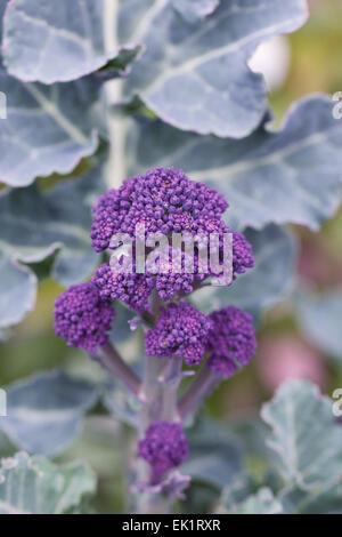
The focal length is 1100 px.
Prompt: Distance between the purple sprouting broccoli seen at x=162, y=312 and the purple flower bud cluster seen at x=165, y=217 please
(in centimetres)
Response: Approximately 3.9 centimetres.

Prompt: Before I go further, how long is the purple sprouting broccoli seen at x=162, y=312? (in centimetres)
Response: That's around 12.8 centimetres.

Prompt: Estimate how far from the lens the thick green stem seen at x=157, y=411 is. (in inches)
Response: Somewhere near 18.9 inches.

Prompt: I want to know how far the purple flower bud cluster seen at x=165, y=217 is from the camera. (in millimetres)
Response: It's roughly 423 millimetres from the lens.

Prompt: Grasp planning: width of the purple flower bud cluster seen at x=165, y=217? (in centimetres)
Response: Approximately 5.7 centimetres.

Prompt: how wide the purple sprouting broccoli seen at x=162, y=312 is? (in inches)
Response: That'd be about 3.0 inches.

